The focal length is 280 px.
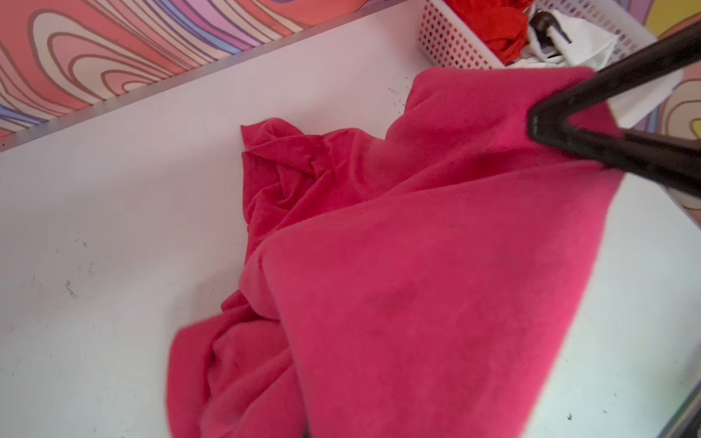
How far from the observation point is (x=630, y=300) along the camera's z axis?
0.408 meters

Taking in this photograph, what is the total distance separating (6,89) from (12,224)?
160 mm

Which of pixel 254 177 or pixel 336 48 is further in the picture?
pixel 336 48

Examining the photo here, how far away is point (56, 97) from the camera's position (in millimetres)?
371

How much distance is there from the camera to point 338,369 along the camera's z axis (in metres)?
0.086

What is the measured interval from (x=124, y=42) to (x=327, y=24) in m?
0.320

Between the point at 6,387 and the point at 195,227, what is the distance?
226 millimetres

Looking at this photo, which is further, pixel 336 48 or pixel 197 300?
pixel 336 48

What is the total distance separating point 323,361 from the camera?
8.9 cm

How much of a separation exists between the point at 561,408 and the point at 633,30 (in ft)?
1.717

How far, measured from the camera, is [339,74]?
0.466 metres

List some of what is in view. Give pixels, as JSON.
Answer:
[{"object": "cloth", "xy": [415, 276]}]

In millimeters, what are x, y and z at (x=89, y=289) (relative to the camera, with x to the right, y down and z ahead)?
(-298, 75, 312)

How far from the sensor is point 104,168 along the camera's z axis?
359 millimetres

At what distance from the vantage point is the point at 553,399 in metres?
0.350

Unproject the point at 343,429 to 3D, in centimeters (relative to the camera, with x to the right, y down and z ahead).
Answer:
(-0.2, 4.7, 6.8)

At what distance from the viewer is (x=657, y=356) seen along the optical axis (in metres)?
0.387

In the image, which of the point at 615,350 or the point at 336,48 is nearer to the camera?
the point at 615,350
